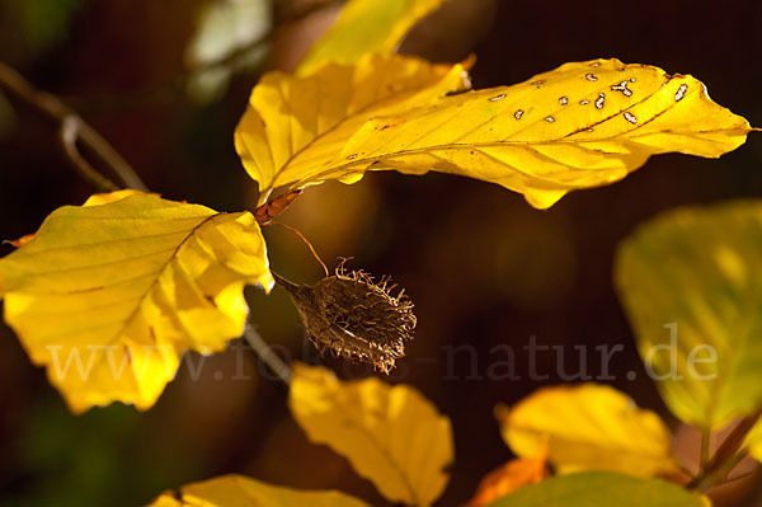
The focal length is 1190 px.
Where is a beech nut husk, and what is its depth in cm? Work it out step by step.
Location: (354, 317)
Opposite edges: (276, 281), (412, 338)
Size in pixels = sqrt((412 - 276)^2 + (338 - 281)^2) = 147 px
Actual size: about 2.5 cm
Depth = focal length * actual size / size in pixels = 1190 * 2.5 / 147 = 20.2 cm
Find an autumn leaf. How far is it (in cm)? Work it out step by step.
Location: (504, 132)
Opposite edges: (241, 151), (741, 117)
Size in pixels = sqrt((741 - 241)^2 + (151 - 117)^2) = 501 px
Actual size: about 7.7 cm
Depth = focal length * actual size / size in pixels = 1190 * 7.7 / 501 = 18.3 cm
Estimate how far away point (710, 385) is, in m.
0.276
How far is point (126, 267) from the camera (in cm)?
17.7
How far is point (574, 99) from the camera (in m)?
0.184
